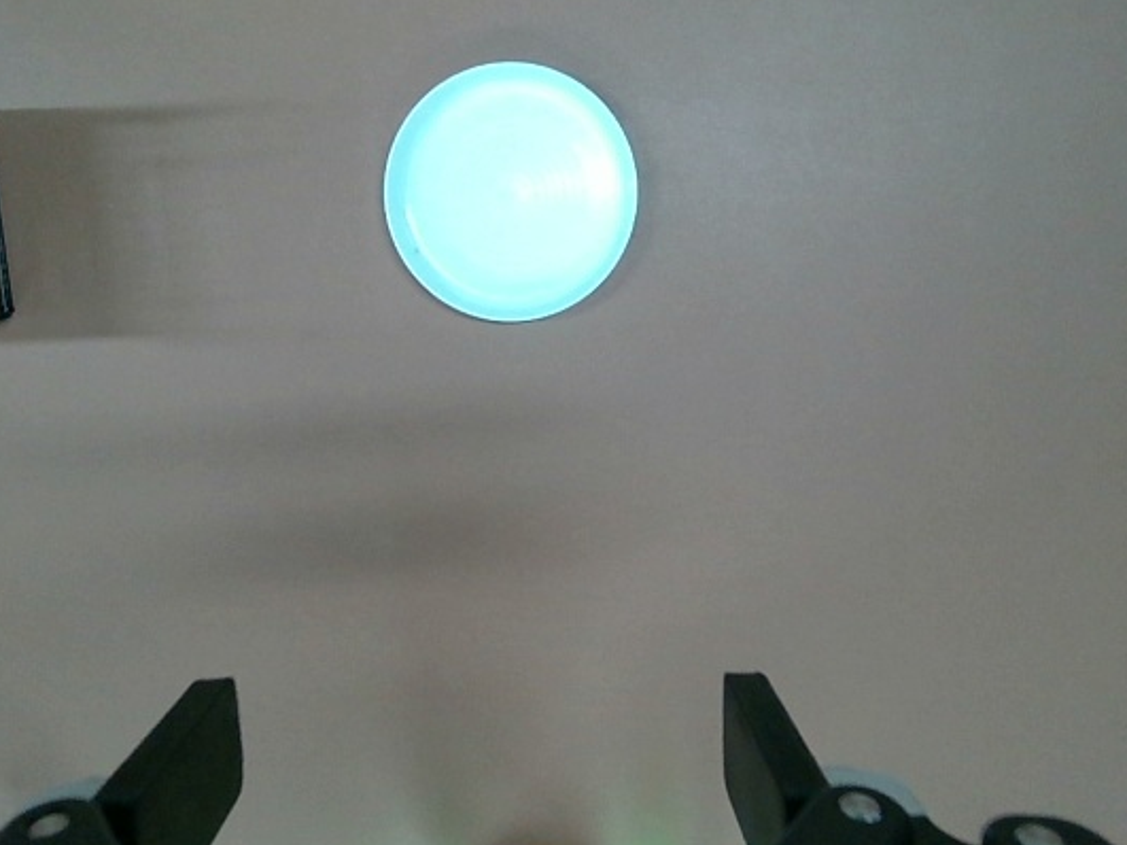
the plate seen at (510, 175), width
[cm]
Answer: 18.5 cm
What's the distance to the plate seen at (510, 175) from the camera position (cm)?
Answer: 61.0 cm
